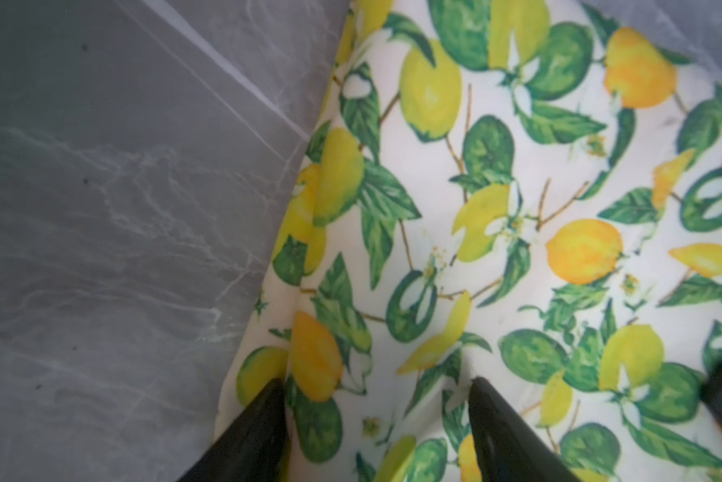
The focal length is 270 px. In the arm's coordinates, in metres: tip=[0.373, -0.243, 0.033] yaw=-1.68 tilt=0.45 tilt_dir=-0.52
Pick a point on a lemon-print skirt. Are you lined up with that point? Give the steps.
Lemon-print skirt: at (527, 232)
Spot straight below the gripper: (380, 393)
Offset right in the picture ≈ 0.046 m
Offset up in the picture ≈ 0.052 m
Picture right, in the arm's axes = (cos(yaw), sin(yaw)) = (cos(-1.68), sin(-1.68)) = (-0.109, -0.994)
Picture up, in the arm's axes = (-sin(yaw), cos(yaw)) = (0.994, -0.109)
Move = offset right * picture right + offset up * picture up = 0.046 * (-0.109, -0.994) + 0.052 * (0.994, -0.109) = (0.047, -0.051) m
Goal = tip + move = (0.373, -0.243) + (0.047, -0.051) = (0.420, -0.294) m
Length of the move = sqrt(0.047^2 + (-0.051)^2) = 0.069 m
Lined up (within 0.02 m)? 0.069 >= 0.02, so no
